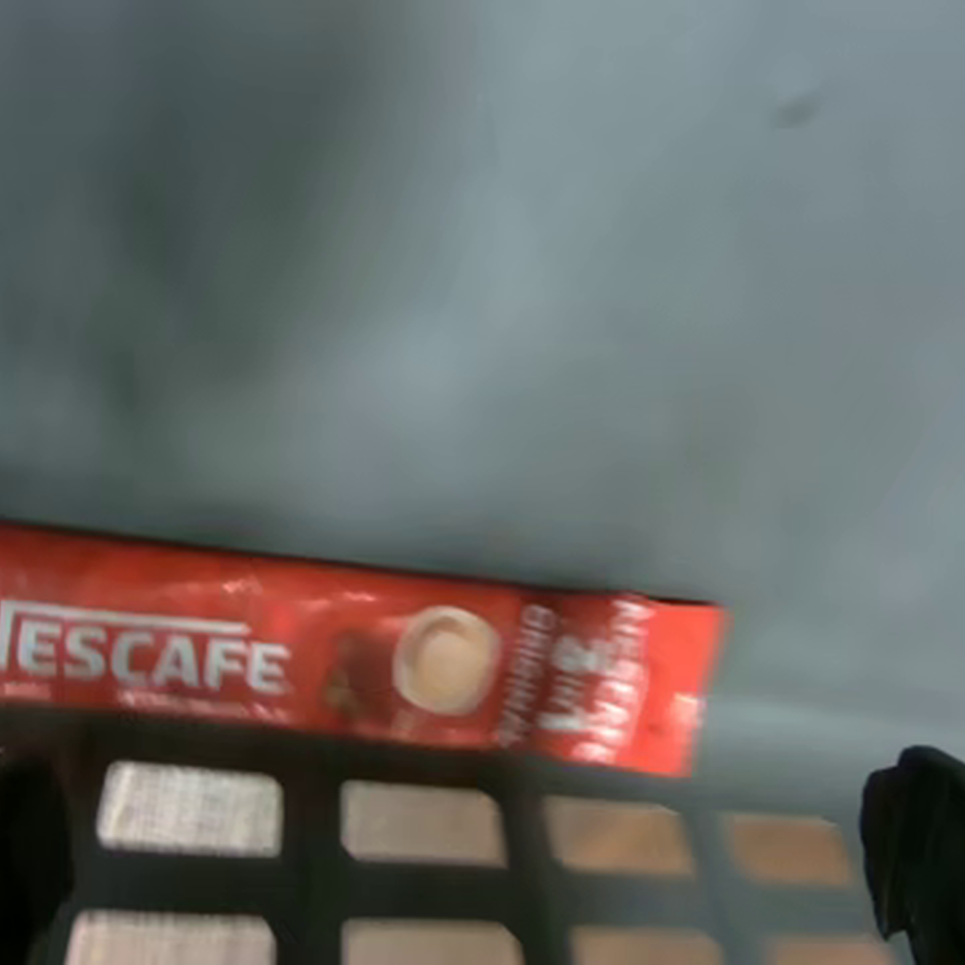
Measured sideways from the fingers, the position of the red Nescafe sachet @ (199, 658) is 4.1 cm to the left.
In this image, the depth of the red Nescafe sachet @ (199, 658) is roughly 12.9 cm.
